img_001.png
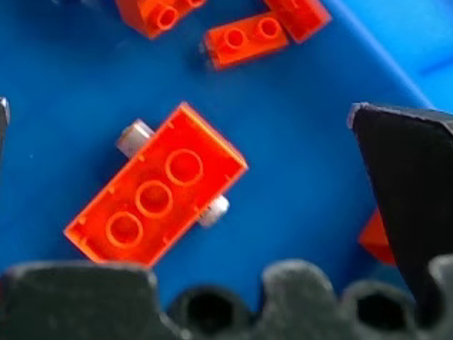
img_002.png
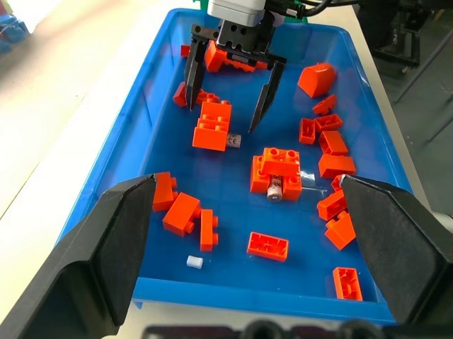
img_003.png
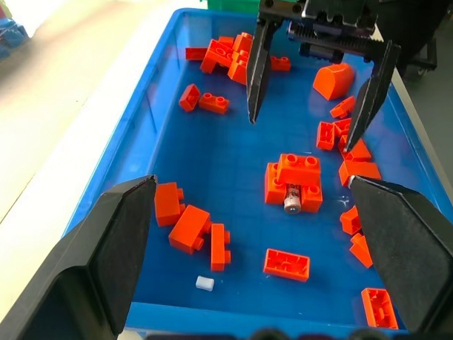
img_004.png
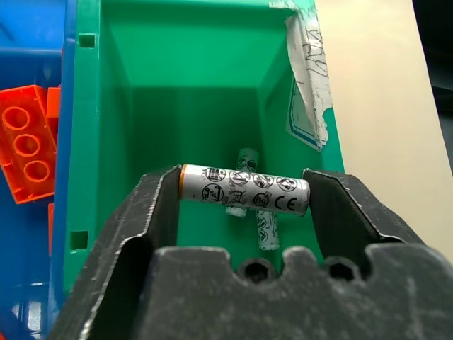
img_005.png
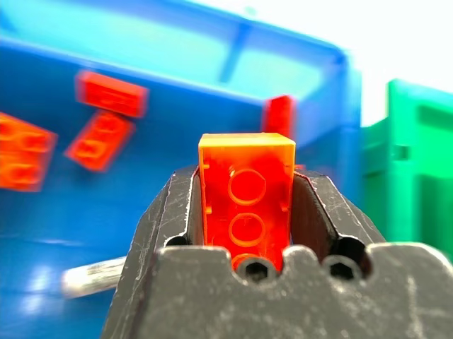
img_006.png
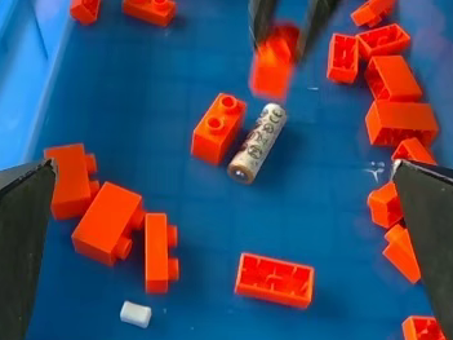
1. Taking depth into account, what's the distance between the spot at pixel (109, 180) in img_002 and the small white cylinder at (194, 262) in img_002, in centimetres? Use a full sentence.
In the real scene, the spot at pixel (109, 180) in img_002 and the small white cylinder at (194, 262) in img_002 are separated by 8.4 centimeters, point to point.
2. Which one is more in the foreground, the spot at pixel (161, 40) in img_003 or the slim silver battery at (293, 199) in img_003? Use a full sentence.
Of the spot at pixel (161, 40) in img_003 and the slim silver battery at (293, 199) in img_003, the lower depth value goes to the slim silver battery at (293, 199) in img_003.
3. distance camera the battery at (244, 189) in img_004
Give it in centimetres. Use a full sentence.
Measured from the camera, the battery at (244, 189) in img_004 is 10.4 centimeters away.
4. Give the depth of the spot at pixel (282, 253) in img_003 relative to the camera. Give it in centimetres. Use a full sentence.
Judging by eye, the spot at pixel (282, 253) in img_003 is 19.7 centimeters from the camera.
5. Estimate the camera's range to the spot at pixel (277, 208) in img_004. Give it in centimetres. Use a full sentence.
In camera coordinates, the spot at pixel (277, 208) in img_004 has a depth of 10.4 centimeters.
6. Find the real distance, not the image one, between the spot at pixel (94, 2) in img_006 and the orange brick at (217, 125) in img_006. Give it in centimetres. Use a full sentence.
The straight-line distance between the spot at pixel (94, 2) in img_006 and the orange brick at (217, 125) in img_006 is 12.5 centimeters.
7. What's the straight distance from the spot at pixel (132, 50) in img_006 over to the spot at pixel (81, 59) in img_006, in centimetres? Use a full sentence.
The actual distance between the spot at pixel (132, 50) in img_006 and the spot at pixel (81, 59) in img_006 is close to 2.9 centimeters.
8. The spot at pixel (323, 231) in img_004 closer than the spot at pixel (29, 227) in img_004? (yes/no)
yes
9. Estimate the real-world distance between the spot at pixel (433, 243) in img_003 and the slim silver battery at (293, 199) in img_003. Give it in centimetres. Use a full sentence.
The direct distance between the spot at pixel (433, 243) in img_003 and the slim silver battery at (293, 199) in img_003 works out to 16.7 centimeters.
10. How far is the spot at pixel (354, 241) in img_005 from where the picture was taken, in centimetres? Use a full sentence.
The range from the camera to the spot at pixel (354, 241) in img_005 is 6.2 centimeters.
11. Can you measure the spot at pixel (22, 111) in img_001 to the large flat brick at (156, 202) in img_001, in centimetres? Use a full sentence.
Between the spot at pixel (22, 111) in img_001 and the large flat brick at (156, 202) in img_001, the distance is 5.7 centimeters.
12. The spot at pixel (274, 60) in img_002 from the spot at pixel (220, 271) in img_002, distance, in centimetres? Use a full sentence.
A straight line from the spot at pixel (274, 60) in img_002 to the spot at pixel (220, 271) in img_002 would be 19.2 centimeters long.
